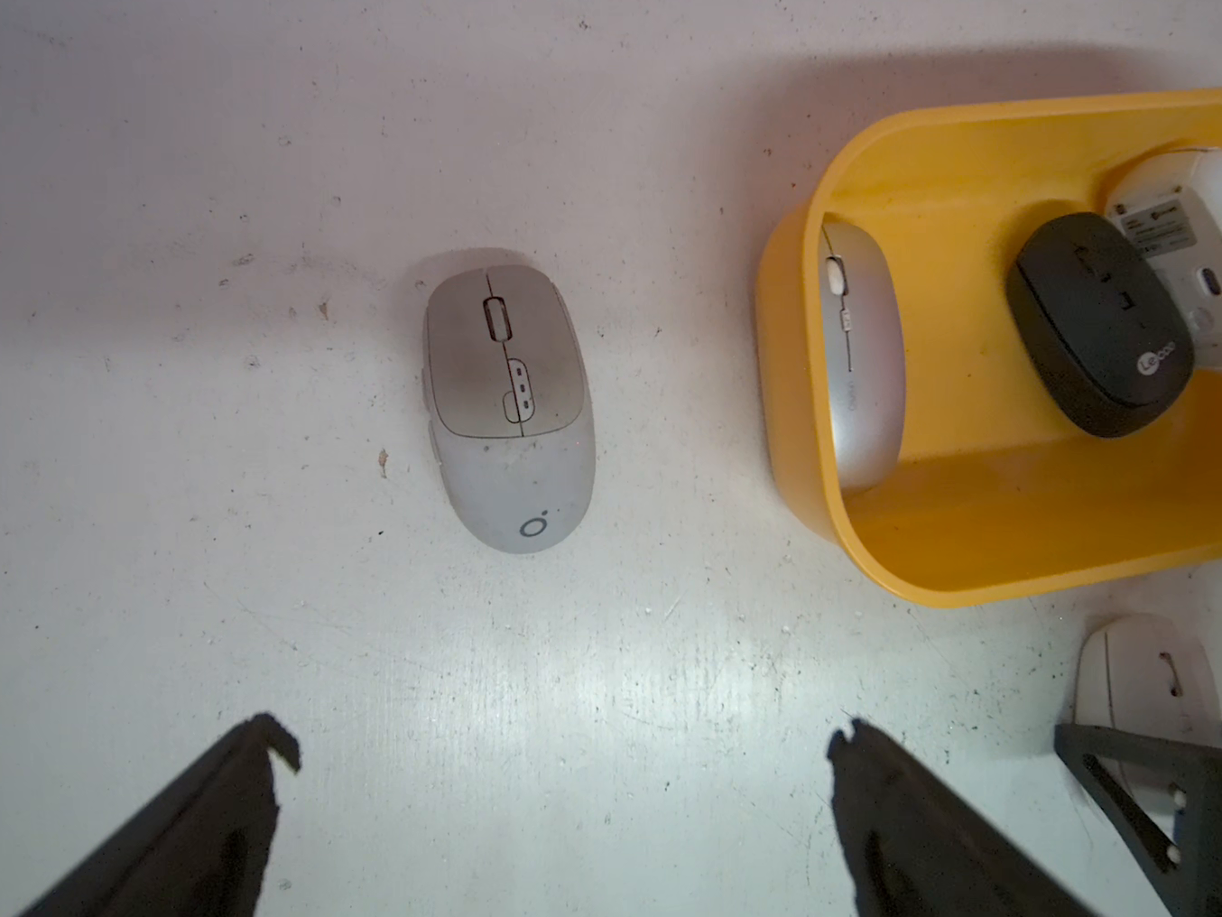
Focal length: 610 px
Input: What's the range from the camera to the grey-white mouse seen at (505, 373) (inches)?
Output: around 8.8in
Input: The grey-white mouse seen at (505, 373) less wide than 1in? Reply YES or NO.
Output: NO
